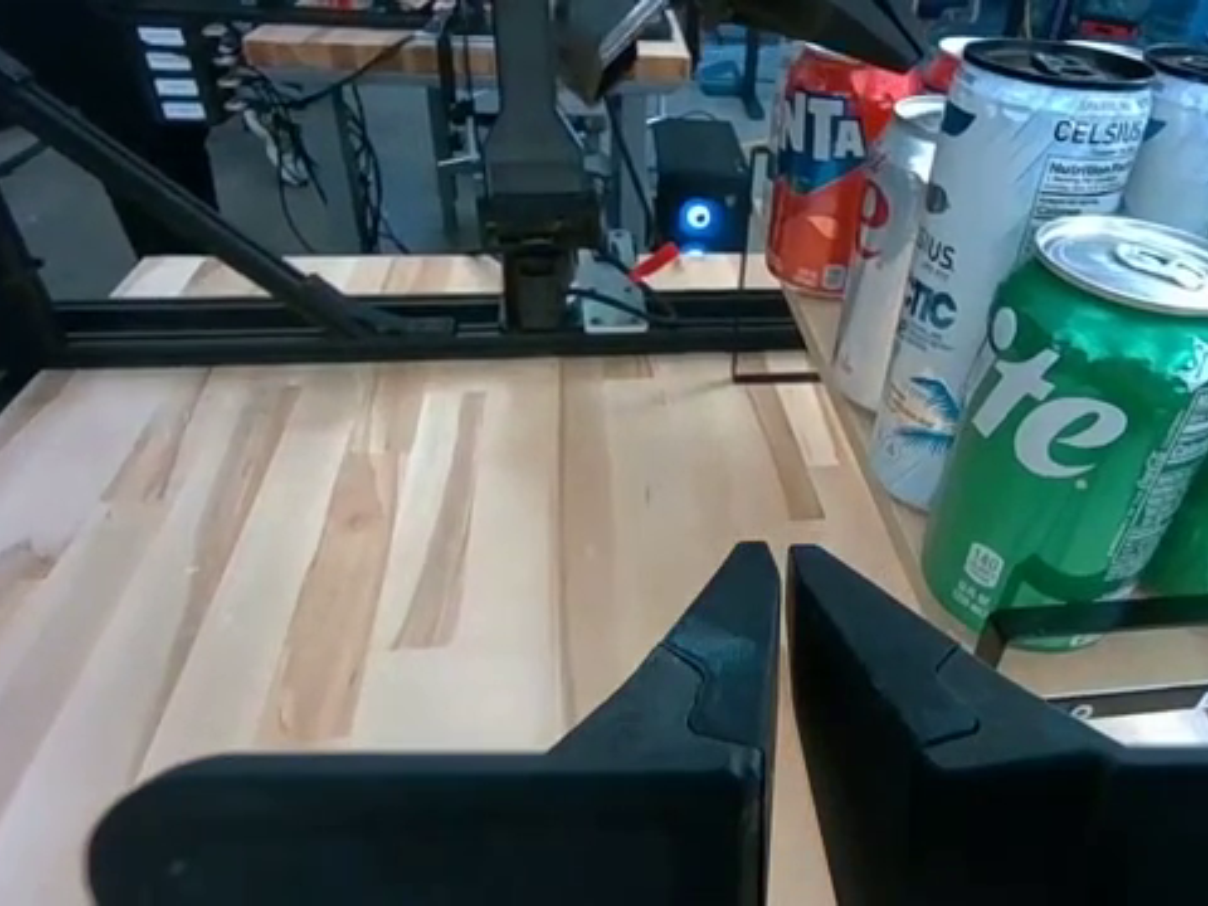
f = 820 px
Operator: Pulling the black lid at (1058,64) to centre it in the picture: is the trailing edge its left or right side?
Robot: right
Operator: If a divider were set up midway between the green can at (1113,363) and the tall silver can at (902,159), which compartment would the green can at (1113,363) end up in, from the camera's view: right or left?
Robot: right
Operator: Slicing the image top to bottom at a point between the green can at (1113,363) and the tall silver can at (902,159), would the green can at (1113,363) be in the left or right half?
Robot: right
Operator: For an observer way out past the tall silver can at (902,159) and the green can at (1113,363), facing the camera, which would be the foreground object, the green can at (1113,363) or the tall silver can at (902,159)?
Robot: the tall silver can
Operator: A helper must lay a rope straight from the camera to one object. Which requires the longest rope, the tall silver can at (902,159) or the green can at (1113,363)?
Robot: the tall silver can
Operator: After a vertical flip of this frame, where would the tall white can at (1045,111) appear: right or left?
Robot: right
